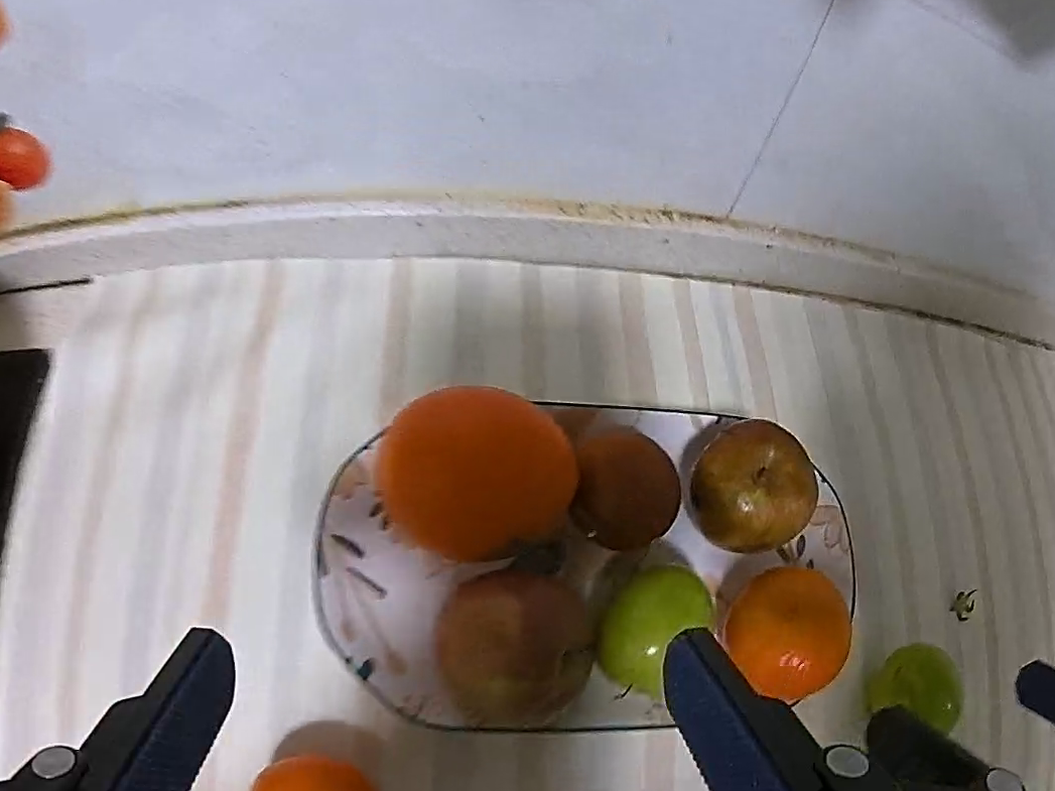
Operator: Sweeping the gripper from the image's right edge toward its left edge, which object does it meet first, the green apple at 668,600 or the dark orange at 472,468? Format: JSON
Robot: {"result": "the green apple"}
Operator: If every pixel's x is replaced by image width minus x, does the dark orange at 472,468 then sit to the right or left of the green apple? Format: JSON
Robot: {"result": "right"}
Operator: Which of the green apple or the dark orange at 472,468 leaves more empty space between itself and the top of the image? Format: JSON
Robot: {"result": "the green apple"}
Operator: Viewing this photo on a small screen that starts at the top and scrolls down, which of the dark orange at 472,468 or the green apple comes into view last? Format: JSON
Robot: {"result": "the green apple"}
